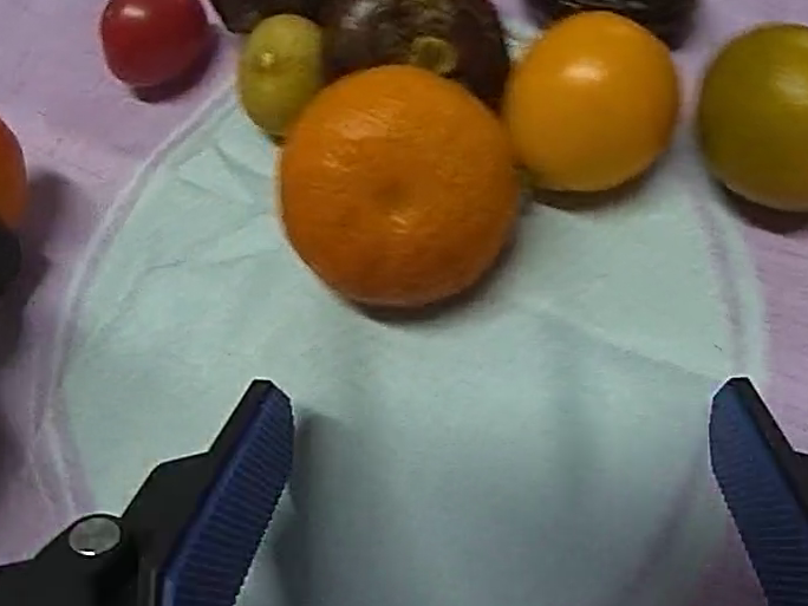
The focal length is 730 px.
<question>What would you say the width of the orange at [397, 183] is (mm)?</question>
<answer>Best guess: 44 mm.</answer>
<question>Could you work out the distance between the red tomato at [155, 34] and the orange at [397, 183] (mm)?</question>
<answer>It comes to 96 mm.</answer>
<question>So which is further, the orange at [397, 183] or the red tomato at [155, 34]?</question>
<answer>I'd go with the red tomato.</answer>
